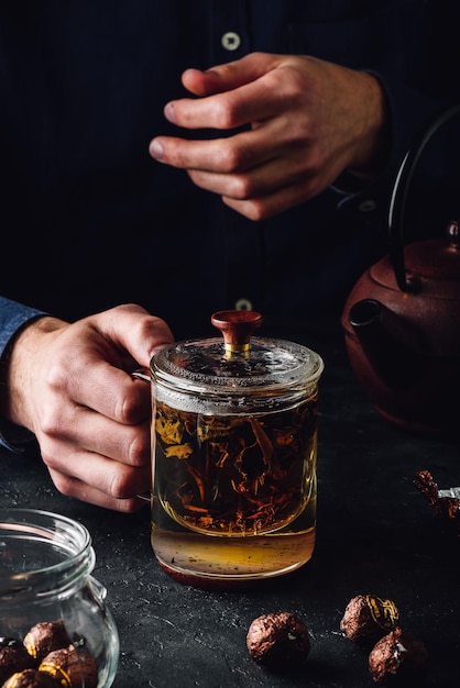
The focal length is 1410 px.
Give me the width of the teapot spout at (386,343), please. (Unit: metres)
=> 0.033 metres
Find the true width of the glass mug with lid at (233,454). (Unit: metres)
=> 0.081 metres
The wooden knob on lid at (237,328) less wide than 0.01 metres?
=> no
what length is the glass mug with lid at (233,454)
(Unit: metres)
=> 0.136 metres
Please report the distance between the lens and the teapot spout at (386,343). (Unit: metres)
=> 0.880 metres
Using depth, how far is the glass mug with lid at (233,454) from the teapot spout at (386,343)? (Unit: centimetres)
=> 21.8 centimetres
